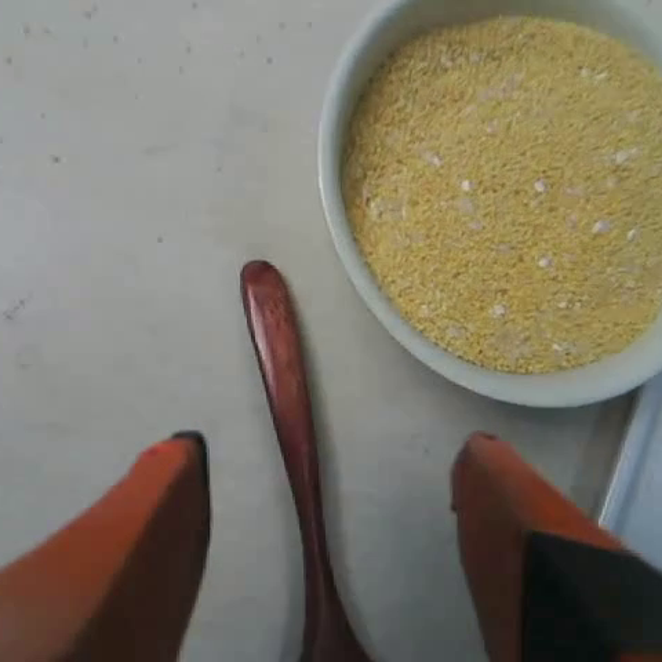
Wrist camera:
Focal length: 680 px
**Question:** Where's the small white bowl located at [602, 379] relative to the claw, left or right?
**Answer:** Right

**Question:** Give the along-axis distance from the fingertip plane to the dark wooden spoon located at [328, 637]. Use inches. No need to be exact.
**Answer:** 2 in

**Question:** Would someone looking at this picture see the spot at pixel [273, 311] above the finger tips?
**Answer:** Yes

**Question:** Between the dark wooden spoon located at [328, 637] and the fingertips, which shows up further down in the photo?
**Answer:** The dark wooden spoon located at [328, 637]

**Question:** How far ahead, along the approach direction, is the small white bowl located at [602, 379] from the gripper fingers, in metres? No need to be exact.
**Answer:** 0.06 m

